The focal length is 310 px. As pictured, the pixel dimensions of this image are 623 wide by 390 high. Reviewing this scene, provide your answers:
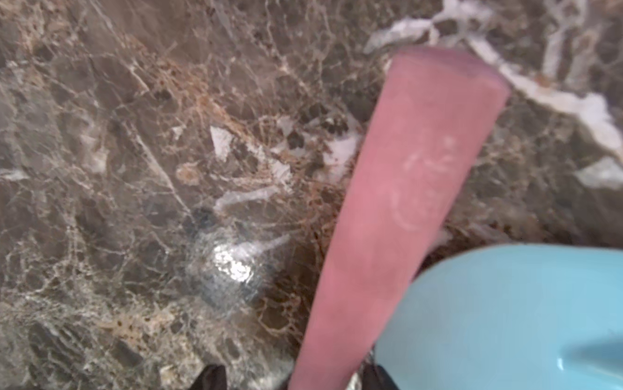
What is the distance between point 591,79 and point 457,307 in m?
0.069

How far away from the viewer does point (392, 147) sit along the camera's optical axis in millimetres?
69

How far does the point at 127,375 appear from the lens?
120 mm

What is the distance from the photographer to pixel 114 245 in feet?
0.371

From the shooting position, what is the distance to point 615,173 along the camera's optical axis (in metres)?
0.094

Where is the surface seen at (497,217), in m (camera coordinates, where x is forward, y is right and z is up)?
(0.098, 0.056, -0.006)

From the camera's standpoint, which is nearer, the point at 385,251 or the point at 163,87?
the point at 385,251

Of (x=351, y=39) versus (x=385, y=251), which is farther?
(x=351, y=39)

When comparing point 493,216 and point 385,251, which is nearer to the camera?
point 385,251

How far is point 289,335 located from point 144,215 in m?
0.066

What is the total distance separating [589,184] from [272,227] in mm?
94

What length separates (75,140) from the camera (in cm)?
10.9

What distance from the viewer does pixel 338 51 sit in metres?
0.097

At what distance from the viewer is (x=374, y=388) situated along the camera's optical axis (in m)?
0.085

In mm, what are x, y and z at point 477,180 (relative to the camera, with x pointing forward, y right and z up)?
(98, 49, 4)

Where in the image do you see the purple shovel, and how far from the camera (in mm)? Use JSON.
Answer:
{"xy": [398, 196], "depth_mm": 70}

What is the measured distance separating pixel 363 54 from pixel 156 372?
131mm

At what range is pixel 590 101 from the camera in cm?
9.2
